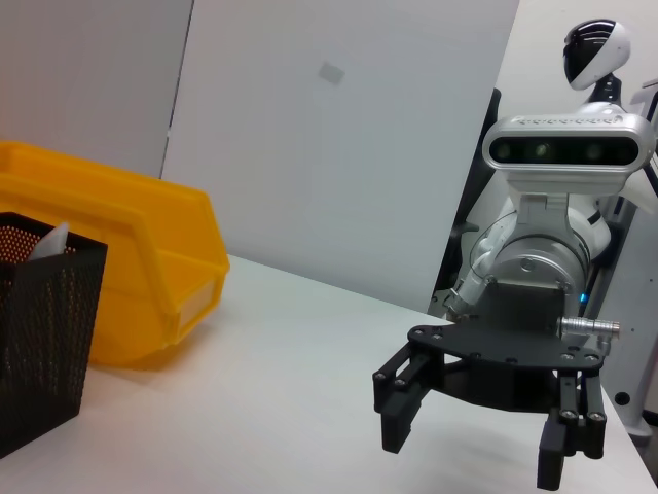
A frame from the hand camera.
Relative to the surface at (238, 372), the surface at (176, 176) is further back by thirty-six centimetres.
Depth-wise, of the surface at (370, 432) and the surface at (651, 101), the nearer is the surface at (370, 432).
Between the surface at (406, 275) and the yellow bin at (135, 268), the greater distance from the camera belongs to the surface at (406, 275).
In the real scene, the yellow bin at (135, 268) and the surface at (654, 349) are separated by one hundred eighty-six centimetres, point to point.
